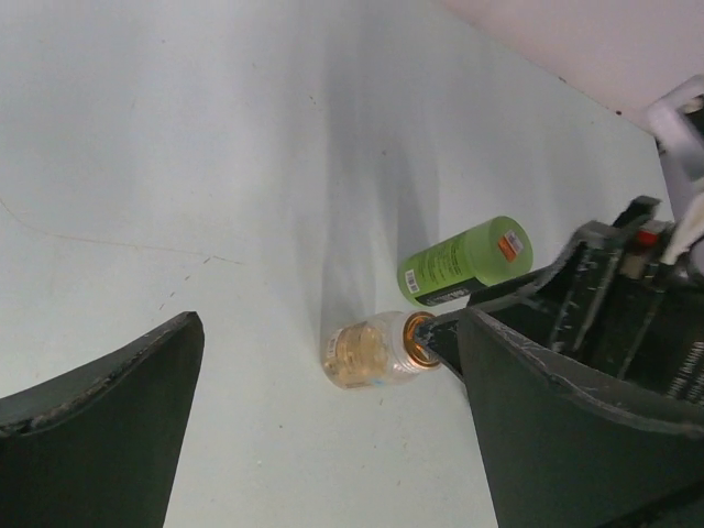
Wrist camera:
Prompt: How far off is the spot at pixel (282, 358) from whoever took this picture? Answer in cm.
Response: 34.5

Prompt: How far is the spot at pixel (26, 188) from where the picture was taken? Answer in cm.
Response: 28.5

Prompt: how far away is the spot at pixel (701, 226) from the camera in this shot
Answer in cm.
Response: 19.0

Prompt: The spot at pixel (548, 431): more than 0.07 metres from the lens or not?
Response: Yep

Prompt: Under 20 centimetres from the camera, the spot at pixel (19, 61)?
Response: Nope

